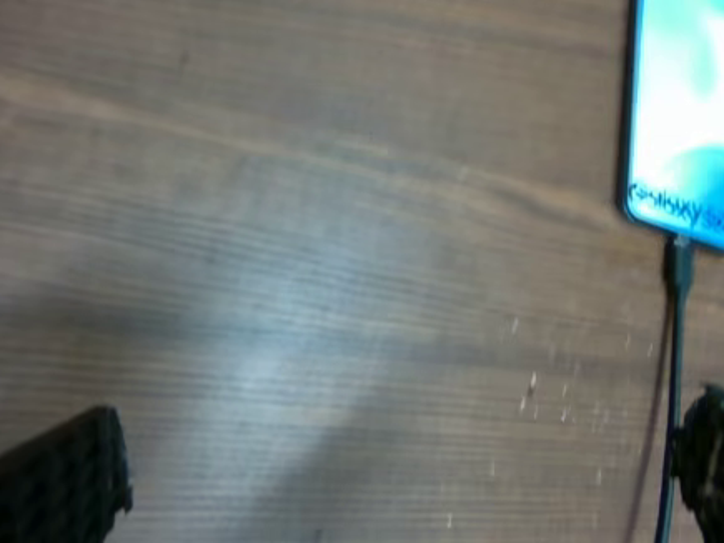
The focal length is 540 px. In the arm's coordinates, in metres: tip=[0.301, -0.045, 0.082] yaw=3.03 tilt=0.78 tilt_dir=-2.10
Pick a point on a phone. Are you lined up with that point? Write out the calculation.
Phone: pixel (681, 195)
Going straight down, the gripper lands at: (281, 409)
Gap right in the image ≈ 0.183 m
Gap up in the image ≈ 0.096 m
Image right, in the arm's axes = (cos(yaw), sin(yaw)) = (cos(3.03), sin(3.03)) = (-0.994, 0.111)
Image up, in the arm's axes = (-sin(yaw), cos(yaw)) = (-0.111, -0.994)
Move = gap right × image right + gap up × image up = 0.183 × (-0.994, 0.111) + 0.096 × (-0.111, -0.994) = (-0.193, -0.075) m
Target = tip + move = (0.301, -0.045) + (-0.193, -0.075) = (0.108, -0.120) m
Length of the move = √((-0.193)² + (-0.075)²) = 0.207 m
Lined up (within 0.02 m)? 0.207 ≥ 0.02, so no
